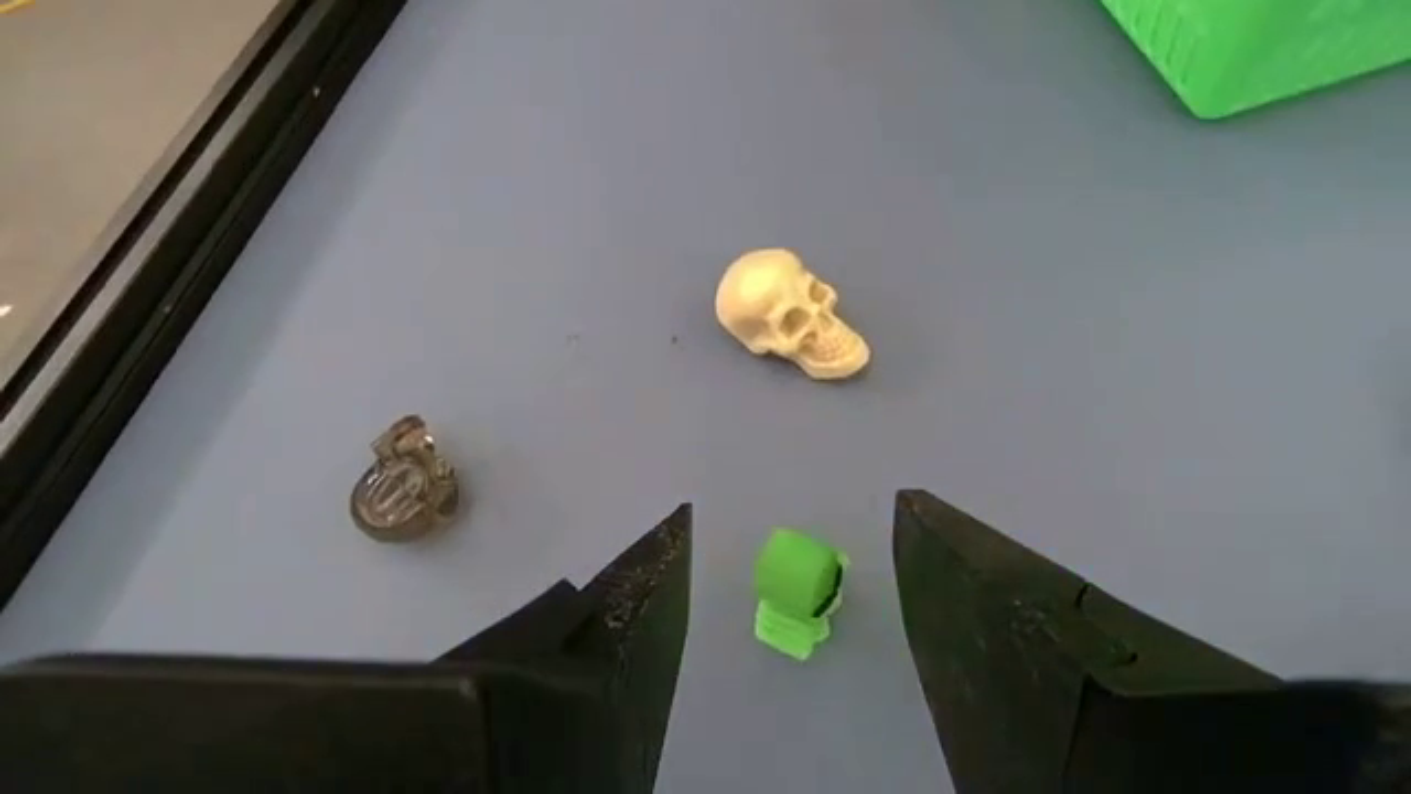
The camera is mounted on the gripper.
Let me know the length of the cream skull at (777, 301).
Probably 1.4 in.
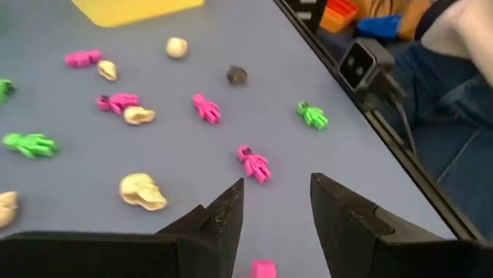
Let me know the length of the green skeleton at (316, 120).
Probably 1.3 in.
